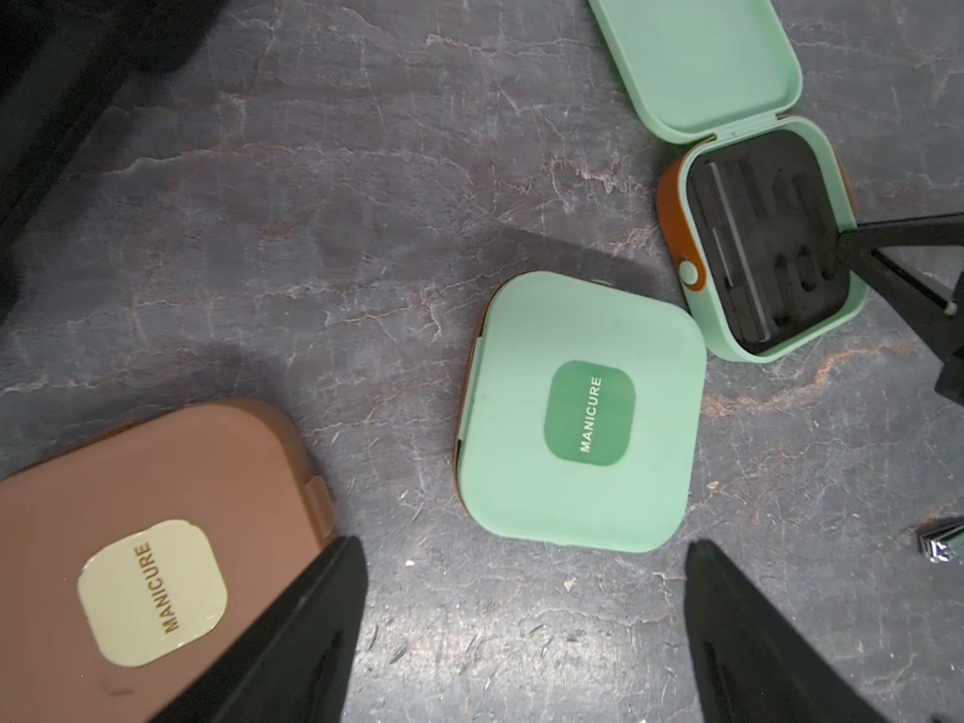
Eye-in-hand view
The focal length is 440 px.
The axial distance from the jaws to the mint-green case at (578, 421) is 8.9 centimeters.
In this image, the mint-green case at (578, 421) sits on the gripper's right.
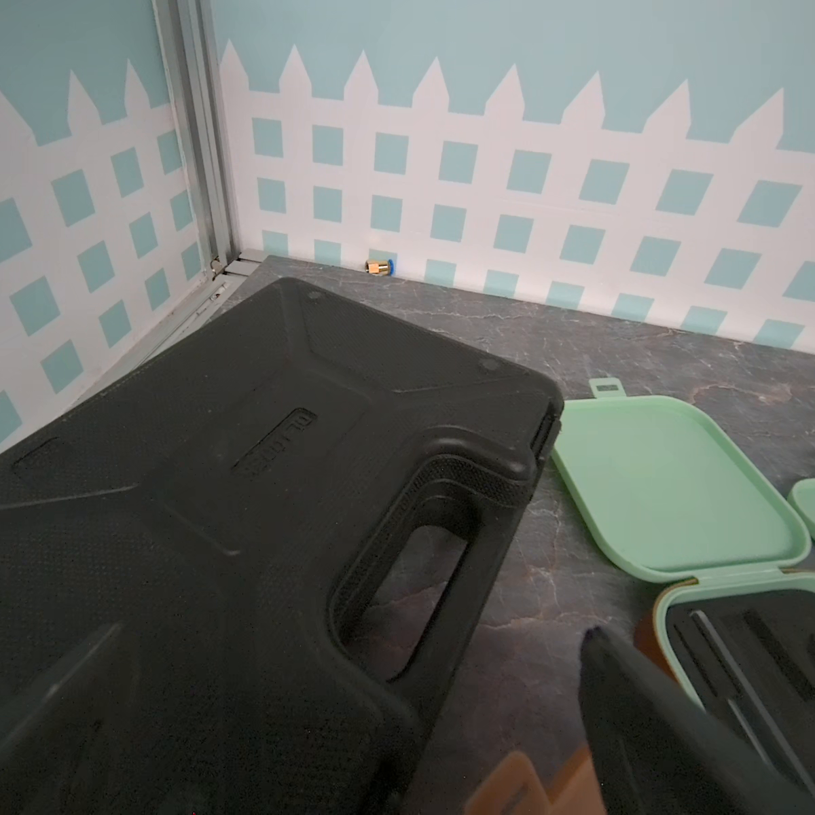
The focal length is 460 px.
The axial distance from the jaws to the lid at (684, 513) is 11.6 centimeters.
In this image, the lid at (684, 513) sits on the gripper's right.
